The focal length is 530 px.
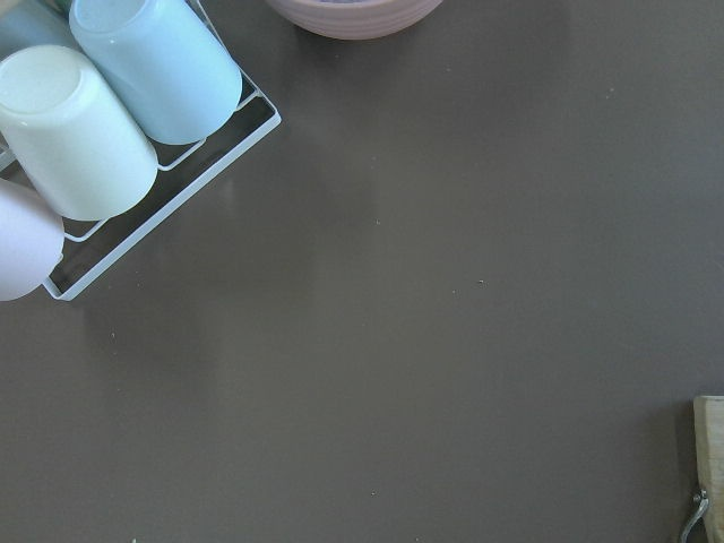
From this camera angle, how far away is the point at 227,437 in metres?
0.390

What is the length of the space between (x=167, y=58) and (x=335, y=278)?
188 millimetres

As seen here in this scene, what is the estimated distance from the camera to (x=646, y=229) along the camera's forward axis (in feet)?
1.287

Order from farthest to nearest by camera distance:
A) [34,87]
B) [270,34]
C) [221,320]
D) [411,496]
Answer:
[270,34] → [221,320] → [411,496] → [34,87]

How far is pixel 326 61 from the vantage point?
1.415ft

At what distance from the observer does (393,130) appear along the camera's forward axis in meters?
0.418

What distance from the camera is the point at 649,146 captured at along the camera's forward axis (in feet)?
1.318

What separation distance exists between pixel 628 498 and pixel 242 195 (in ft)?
1.180

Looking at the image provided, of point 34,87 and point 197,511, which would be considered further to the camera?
point 197,511

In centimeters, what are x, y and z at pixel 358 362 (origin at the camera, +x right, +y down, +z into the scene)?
(-0.3, 6.6, 39.2)

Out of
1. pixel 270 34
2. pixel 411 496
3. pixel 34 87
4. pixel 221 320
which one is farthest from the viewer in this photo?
pixel 270 34

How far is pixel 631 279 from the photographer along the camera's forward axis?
0.387 meters

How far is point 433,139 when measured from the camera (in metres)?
0.415

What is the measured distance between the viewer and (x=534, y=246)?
0.396 metres

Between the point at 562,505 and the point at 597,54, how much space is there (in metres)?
0.342

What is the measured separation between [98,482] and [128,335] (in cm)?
11.0

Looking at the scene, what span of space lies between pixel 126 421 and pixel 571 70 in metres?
0.439

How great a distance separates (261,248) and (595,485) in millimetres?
298

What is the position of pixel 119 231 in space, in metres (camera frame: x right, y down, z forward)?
(-0.194, -0.034, 0.419)

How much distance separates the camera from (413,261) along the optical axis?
0.401 m

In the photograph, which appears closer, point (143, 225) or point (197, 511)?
point (197, 511)

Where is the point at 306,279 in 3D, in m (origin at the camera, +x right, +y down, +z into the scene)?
(-0.043, 0.004, 0.404)

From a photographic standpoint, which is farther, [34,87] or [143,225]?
[143,225]
